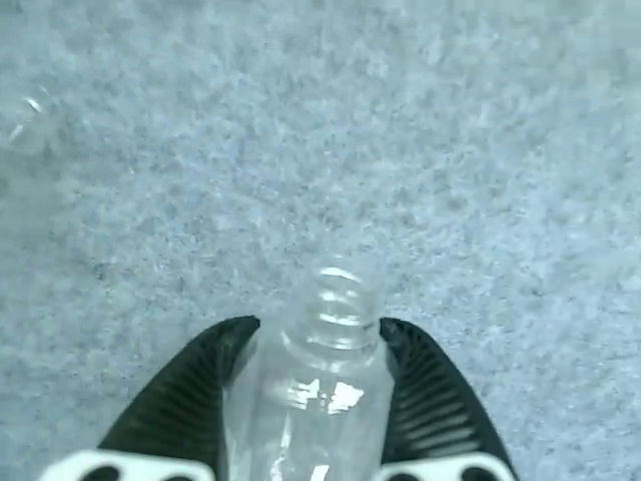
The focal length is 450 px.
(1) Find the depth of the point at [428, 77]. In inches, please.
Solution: 5.5 in
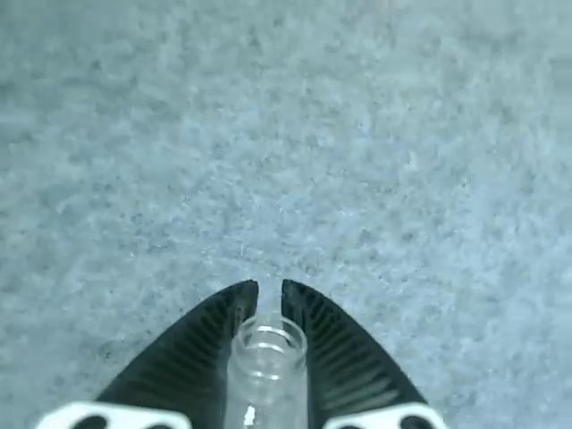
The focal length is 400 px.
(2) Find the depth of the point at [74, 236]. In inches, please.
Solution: 5.8 in
